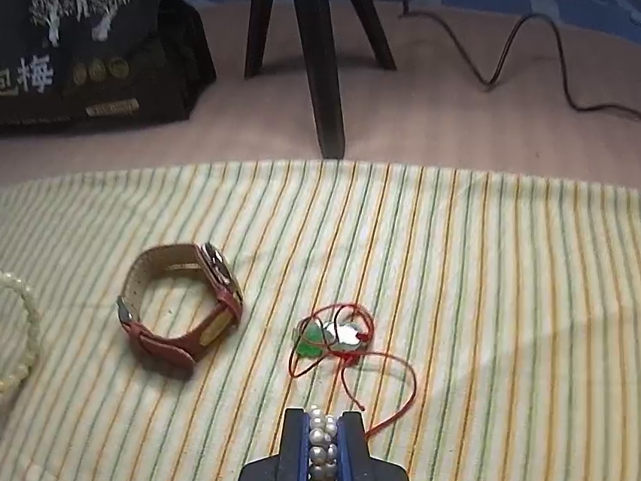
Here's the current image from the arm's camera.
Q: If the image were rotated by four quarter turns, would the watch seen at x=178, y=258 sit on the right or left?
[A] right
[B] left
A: B
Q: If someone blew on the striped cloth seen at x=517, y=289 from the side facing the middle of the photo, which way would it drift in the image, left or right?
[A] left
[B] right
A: B
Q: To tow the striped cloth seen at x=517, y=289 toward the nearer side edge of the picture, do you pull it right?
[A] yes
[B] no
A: A
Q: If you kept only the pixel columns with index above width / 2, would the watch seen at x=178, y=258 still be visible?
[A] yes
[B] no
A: B
